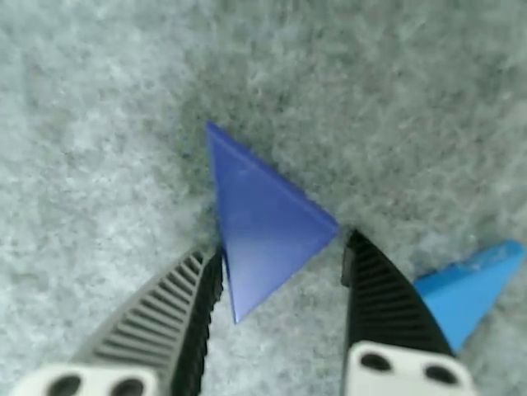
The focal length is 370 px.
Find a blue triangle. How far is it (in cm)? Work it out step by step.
Location: (273, 228)
Edges: (219, 223), (319, 207)
Apparent size = sqrt((319 - 219)**2 + (223 - 207)**2) = 101 px
Physical size ~ 2.9 cm
Distance from the camera = focal length * physical size / apparent size = 370 * 2.9 / 101 = 10.6 cm
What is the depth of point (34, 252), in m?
0.12
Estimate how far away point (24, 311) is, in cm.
12.5
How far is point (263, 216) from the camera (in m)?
0.11
